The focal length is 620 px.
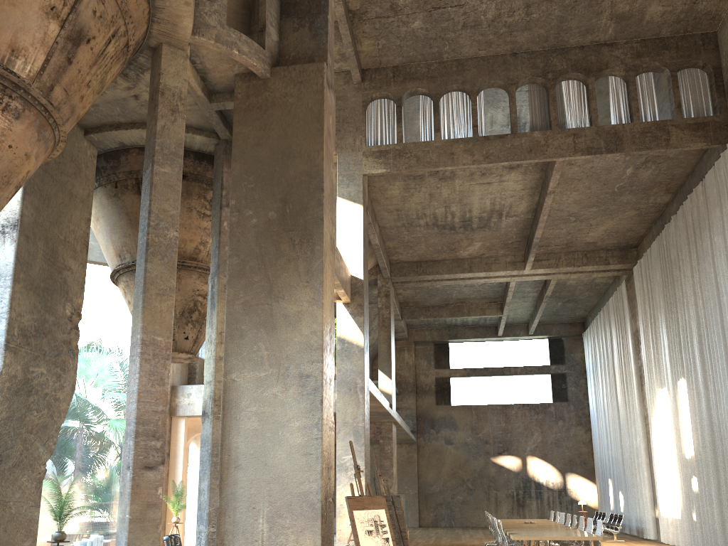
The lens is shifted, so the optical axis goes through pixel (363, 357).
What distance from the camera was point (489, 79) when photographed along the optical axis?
47.5 feet

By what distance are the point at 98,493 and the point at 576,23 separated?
46.1 meters

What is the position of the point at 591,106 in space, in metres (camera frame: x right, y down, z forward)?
(5.10, -5.62, 13.97)

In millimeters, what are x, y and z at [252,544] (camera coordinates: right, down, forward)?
(-1117, 1862, 6230)

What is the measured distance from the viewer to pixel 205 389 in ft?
26.1

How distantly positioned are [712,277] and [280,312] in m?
11.7

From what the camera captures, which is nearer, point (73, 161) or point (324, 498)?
point (324, 498)

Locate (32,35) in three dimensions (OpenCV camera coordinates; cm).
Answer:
(-272, -263, 512)

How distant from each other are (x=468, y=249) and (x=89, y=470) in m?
39.2

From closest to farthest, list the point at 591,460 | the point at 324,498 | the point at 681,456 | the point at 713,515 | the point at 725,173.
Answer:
the point at 324,498, the point at 725,173, the point at 713,515, the point at 681,456, the point at 591,460

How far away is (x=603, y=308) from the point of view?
2470 centimetres

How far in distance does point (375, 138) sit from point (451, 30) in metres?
2.83

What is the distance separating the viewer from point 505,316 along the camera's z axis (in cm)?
2642

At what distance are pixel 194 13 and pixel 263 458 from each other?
4.82m

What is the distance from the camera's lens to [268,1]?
7.46m

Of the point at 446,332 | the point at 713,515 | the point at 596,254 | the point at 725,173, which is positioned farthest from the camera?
the point at 446,332

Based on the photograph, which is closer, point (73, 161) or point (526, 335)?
point (73, 161)

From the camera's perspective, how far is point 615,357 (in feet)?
76.0

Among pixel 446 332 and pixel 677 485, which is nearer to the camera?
pixel 677 485

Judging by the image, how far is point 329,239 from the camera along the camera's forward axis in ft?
23.3

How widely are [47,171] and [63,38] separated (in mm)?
2747

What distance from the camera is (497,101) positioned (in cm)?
1973

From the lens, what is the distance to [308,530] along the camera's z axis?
6.17 m
